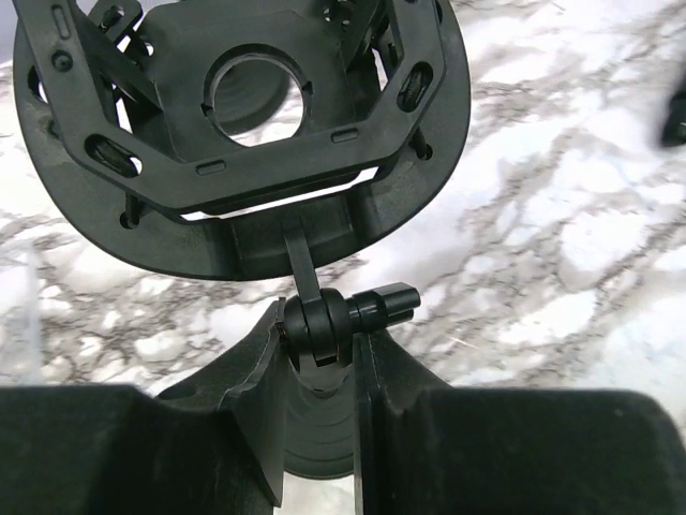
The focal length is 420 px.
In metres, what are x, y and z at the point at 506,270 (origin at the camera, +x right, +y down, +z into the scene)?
(0.116, 0.006, 0.303)

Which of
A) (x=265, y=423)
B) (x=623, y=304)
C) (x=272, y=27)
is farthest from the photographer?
(x=623, y=304)

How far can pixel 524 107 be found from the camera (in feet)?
1.134

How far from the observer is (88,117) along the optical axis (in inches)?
3.17

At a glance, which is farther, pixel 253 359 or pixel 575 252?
pixel 575 252

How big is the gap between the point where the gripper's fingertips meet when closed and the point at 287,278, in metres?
0.172

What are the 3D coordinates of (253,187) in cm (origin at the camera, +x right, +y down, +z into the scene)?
(-2.1, -1.7, 9.4)

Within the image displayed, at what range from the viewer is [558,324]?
0.287 m

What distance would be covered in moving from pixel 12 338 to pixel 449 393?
40.1 centimetres

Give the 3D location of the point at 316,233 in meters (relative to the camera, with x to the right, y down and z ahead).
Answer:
(-0.008, -0.008, 0.113)

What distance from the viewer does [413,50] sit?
9.0cm

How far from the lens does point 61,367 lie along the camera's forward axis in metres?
0.314

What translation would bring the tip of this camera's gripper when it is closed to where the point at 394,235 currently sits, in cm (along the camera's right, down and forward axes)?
(4.4, -3.9, 17.2)

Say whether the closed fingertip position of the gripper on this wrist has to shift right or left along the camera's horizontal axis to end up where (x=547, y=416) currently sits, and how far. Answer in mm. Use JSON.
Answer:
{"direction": "right", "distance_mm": 22}

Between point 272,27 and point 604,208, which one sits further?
point 604,208

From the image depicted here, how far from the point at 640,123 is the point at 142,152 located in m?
0.380

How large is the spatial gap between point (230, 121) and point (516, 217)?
0.808 ft

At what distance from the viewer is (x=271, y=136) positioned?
0.362 metres

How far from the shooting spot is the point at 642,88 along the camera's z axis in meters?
0.340

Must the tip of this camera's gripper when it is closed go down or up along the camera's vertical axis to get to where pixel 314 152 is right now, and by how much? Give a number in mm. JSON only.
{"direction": "up", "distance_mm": 43}

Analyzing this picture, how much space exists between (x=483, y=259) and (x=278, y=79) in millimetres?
232

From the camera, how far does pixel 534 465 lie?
0.098 ft

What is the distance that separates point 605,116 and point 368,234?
1.058ft

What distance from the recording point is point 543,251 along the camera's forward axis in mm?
305

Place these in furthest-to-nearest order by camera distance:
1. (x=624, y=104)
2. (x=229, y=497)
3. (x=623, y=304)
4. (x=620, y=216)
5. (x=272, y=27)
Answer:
(x=624, y=104), (x=620, y=216), (x=623, y=304), (x=272, y=27), (x=229, y=497)

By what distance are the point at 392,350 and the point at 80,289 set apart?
0.325 meters

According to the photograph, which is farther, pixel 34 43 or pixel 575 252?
pixel 575 252
